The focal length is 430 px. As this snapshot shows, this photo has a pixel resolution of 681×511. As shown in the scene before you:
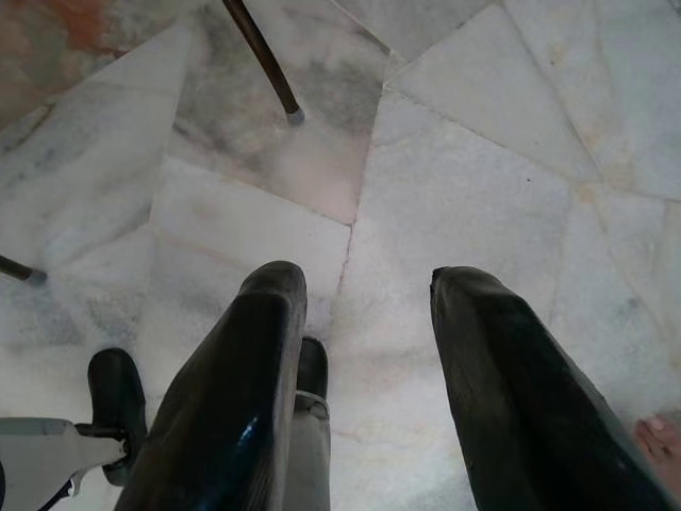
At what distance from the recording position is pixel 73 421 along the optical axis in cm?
63.0

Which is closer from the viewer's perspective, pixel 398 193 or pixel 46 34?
pixel 46 34

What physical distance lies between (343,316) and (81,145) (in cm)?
48.5

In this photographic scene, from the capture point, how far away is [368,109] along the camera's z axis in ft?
2.185

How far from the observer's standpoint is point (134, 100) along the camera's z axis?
0.668 meters

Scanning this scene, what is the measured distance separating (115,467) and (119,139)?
481mm

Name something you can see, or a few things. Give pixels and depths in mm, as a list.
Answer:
- tiled floor (512, 137): 668 mm

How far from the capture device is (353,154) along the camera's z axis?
2.166ft

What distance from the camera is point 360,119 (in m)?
0.665

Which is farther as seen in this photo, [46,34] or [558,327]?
[558,327]

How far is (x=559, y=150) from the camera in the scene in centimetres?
66.8

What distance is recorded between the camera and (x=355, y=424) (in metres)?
0.632

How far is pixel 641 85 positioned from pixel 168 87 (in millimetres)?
750

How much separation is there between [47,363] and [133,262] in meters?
0.196

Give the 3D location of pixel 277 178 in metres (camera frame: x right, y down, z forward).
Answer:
(-0.095, -0.111, 0.658)

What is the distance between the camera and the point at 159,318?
0.641 meters

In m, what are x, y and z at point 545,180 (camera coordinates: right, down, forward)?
(0.321, -0.110, 0.664)
